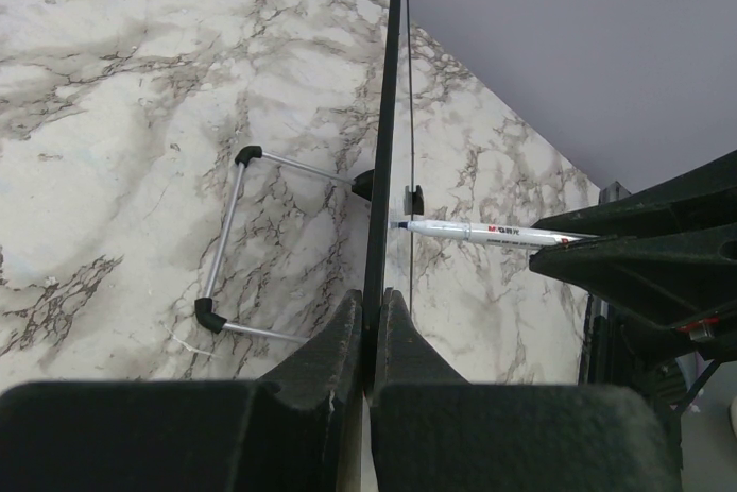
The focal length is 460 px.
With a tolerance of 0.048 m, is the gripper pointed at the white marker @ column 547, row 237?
No
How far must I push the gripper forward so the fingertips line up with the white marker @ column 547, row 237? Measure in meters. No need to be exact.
0.06
